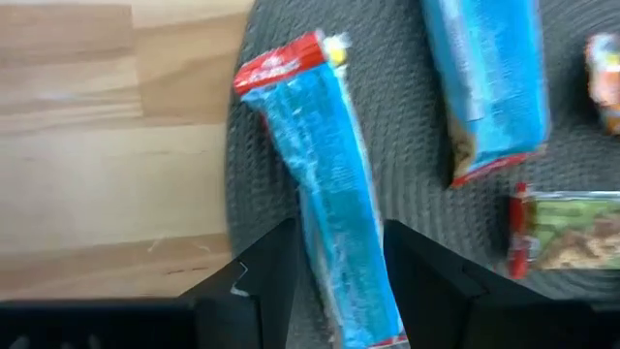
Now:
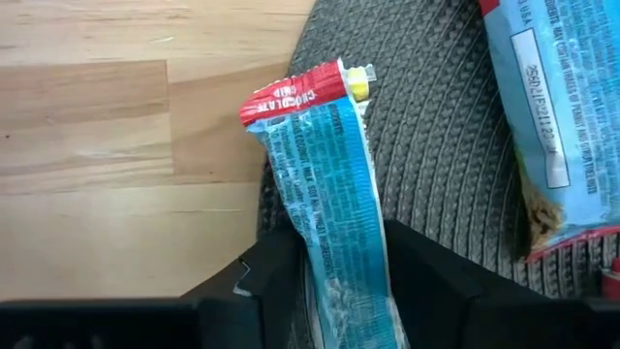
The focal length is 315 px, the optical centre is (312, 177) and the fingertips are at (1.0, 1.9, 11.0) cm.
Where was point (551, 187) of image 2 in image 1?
[468, 121]
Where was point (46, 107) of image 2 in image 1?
[4, 48]
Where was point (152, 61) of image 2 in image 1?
[115, 6]
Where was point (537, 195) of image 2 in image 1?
[458, 128]
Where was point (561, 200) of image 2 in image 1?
[475, 131]
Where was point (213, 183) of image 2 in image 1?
[181, 125]
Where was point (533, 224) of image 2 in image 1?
[456, 154]
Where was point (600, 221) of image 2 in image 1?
[504, 148]
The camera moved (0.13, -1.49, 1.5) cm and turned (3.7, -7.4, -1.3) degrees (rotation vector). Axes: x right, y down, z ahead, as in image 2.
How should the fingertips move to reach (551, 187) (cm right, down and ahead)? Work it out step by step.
In image 1: (468, 121)
Lens distortion: small
With the camera's turn undone = (468, 121) rotated by (-3.7, 7.4, 1.3) degrees = (522, 143)
Disparity in y = 143 - 187 = -44 px
Pixels from centre = 143 - 177 = -34 px
Depth = (focal length * move down - pixels from centre * move ahead) / disparity = (315 * (-1.49) - (-34) * 1.5) / (-44) = (-469.35 - (-51)) / (-44) = -418.35 / (-44) = 9.5 cm
Right of the camera = (x - centre x) * depth / focal length = (551 - 312) * 9.5 / 315 = 7.2 cm
Down from the camera = (y - centre y) * depth / focal length = (187 - 177) * 9.5 / 315 = 0.3 cm
From the fingertips = (right, down, depth) - fingertips = (7.2, 0.3, 9.5) - (1.0, 1.9, 11.0) = (6.2, -1.6, -1.5) cm
Would the fingertips close on that exact spot? no
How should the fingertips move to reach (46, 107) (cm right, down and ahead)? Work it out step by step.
In image 1: (4, 48)
Lens distortion: small
With the camera's turn undone = (4, 48) rotated by (-3.7, 7.4, 1.3) degrees = (83, 77)
Disparity in x = 83 - 46 = 37 px
Pixels from centre = 83 - 312 = -229 px
Depth = (focal length * move right - pixels from centre * move ahead) / disparity = (315 * 0.13 - (-229) * 1.5) / 37 = (40.95 - (-343.5)) / 37 = 384.45 / 37 = 10.4 cm
Right of the camera = (x - centre x) * depth / focal length = (46 - 312) * 10.4 / 315 = -8.8 cm
Down from the camera = (y - centre y) * depth / focal length = (107 - 177) * 10.4 / 315 = -2.3 cm
From the fingertips = (right, down, depth) - fingertips = (-8.8, -2.3, 10.4) - (1.0, 1.9, 11.0) = (-9.8, -4.2, -0.6) cm
Would the fingertips close on that exact spot? no
